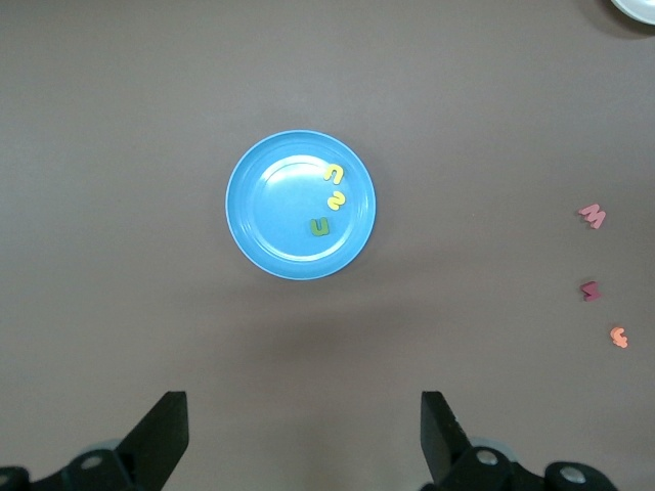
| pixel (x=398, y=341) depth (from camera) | 0.579 m |
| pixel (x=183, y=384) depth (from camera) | 0.585 m |
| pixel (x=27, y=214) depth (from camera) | 0.544 m |
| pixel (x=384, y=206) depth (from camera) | 0.549 m |
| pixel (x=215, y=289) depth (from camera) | 0.564 m |
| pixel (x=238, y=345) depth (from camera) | 0.577 m |
